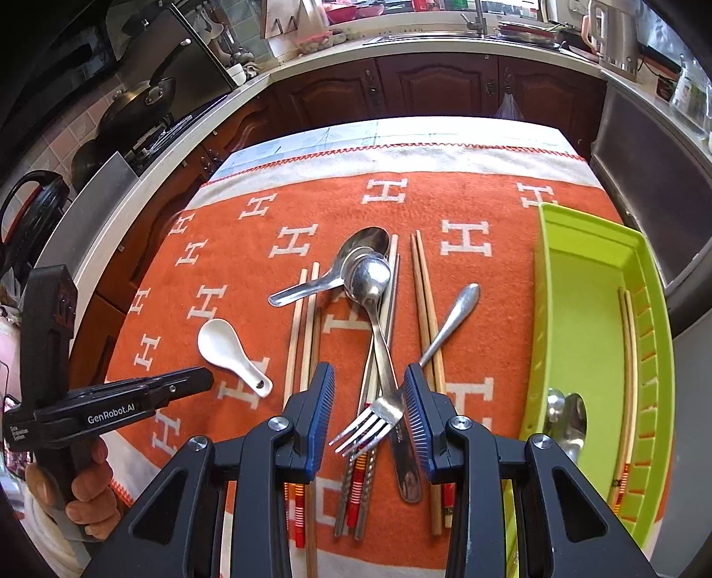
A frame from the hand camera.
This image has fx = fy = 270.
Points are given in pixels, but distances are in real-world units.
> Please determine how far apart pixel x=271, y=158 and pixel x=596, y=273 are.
0.503 m
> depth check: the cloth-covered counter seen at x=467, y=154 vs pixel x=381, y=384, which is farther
The cloth-covered counter seen at x=467, y=154
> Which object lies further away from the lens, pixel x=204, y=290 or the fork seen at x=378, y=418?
Pixel x=204, y=290
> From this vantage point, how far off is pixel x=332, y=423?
0.181 m
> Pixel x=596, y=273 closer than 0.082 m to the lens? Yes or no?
No
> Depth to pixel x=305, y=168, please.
0.356 m
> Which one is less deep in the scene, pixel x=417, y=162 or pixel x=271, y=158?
Pixel x=417, y=162
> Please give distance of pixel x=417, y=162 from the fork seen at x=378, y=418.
0.296 m
